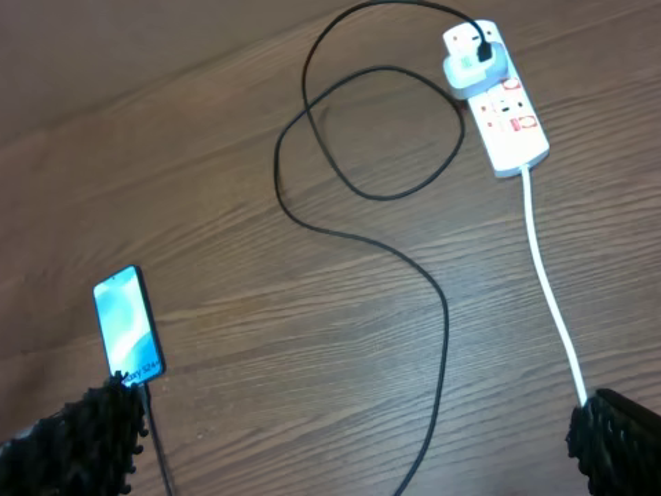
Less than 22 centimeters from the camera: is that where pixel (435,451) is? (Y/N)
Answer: N.
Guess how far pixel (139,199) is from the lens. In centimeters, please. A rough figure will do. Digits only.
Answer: 68
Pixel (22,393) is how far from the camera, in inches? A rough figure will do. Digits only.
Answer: 26
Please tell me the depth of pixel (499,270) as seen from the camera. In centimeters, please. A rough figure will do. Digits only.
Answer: 48
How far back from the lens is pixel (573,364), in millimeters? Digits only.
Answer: 428
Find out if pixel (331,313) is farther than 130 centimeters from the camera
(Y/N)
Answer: N.
